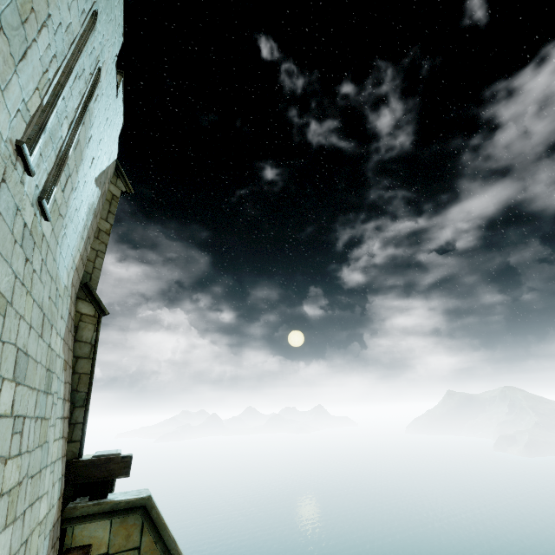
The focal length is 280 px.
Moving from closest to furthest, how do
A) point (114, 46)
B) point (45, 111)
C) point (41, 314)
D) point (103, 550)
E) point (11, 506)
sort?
1. point (11, 506)
2. point (45, 111)
3. point (41, 314)
4. point (103, 550)
5. point (114, 46)

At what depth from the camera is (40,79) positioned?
10.9 ft

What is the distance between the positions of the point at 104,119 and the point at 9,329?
5782 mm

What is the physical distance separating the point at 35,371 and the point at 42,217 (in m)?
2.18

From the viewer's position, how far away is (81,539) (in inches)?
221

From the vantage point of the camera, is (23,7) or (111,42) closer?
(23,7)

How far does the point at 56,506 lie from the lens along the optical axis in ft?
17.2

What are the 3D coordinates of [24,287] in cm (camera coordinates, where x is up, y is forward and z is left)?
(-12, 337, 307)

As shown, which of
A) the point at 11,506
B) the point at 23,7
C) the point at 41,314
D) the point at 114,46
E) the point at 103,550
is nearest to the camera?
the point at 23,7

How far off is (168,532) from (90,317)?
5.34 metres

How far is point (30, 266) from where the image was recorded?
3.55 m

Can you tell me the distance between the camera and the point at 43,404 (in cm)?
426

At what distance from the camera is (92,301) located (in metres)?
7.32

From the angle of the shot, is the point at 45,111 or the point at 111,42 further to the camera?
the point at 111,42

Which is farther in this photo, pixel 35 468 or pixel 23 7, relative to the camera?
pixel 35 468

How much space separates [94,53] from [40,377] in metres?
5.65

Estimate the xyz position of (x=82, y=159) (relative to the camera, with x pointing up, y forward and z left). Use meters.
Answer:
(2.35, 5.50, 3.86)

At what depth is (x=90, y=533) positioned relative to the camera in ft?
18.8

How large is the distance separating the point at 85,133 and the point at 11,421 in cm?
502

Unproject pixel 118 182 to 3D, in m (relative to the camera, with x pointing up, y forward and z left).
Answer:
(3.09, 9.02, 5.17)

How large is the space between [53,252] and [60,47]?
2969 mm

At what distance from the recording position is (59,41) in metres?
3.63

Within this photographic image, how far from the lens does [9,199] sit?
2879 millimetres
